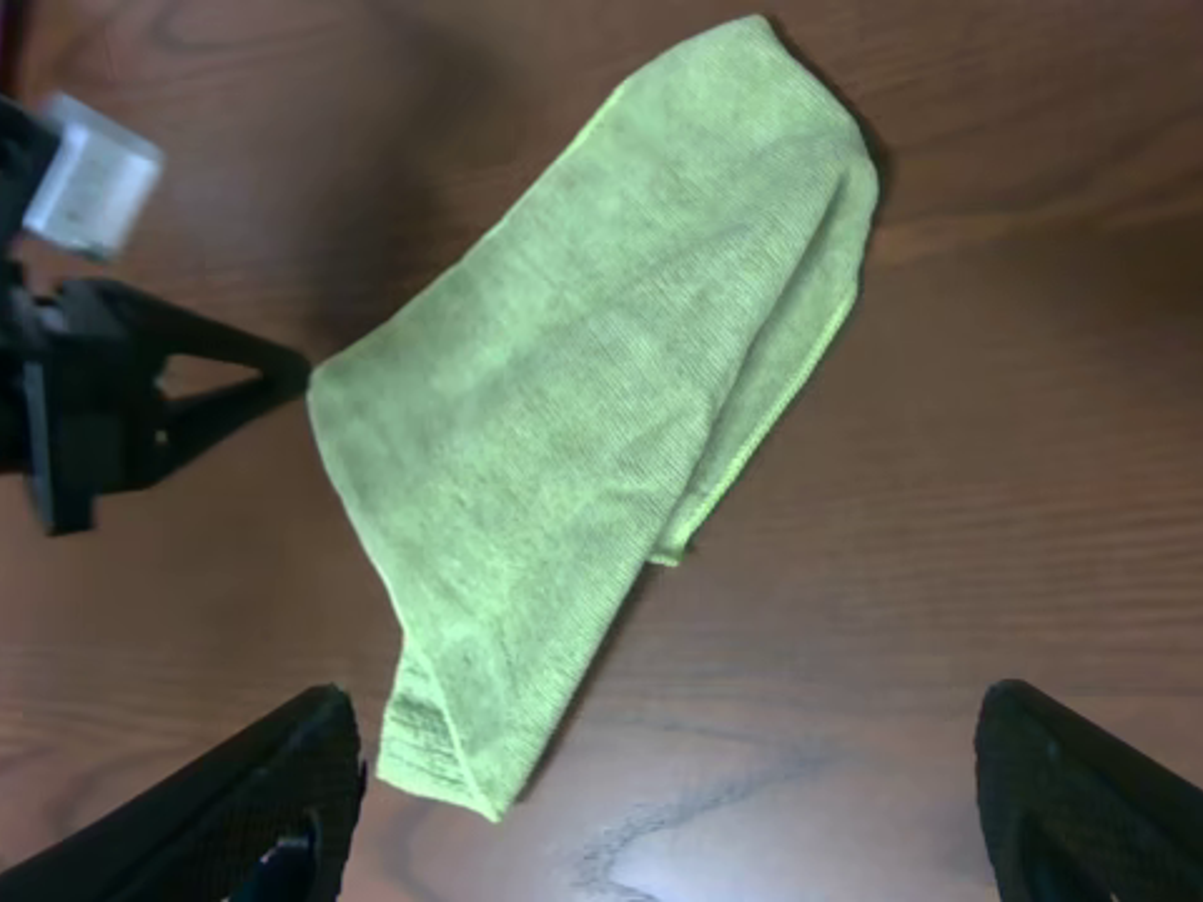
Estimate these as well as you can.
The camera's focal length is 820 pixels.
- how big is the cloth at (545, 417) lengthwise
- Around 29.4 cm long.
